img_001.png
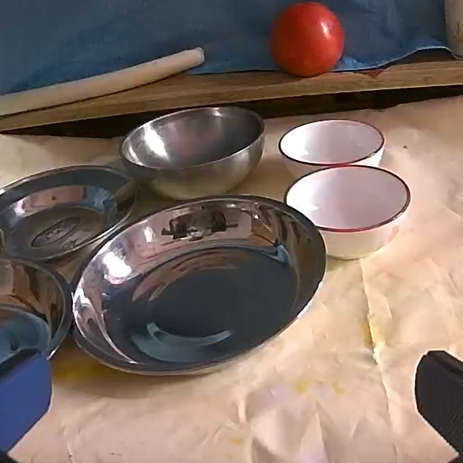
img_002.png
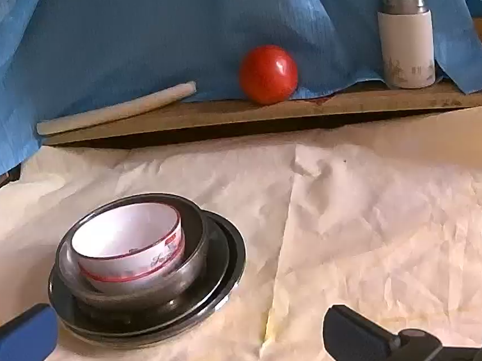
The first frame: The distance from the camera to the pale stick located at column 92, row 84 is 56 cm.
